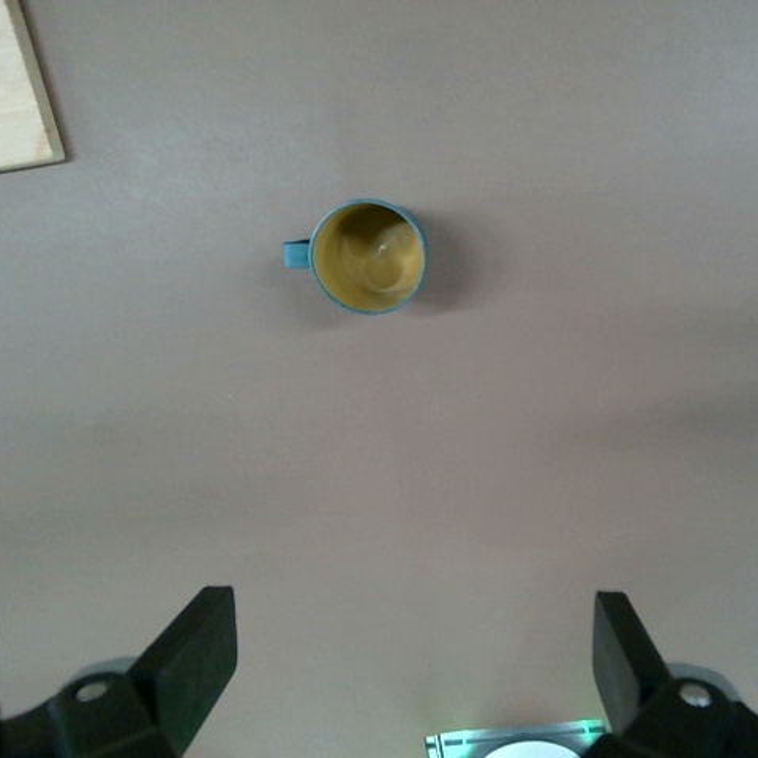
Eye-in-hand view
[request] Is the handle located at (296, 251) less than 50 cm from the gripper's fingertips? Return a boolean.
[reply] true
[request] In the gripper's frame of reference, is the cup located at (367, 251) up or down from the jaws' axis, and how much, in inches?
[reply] It's 5.0 in up.
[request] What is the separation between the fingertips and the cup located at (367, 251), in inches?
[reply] Something like 15.9 in.
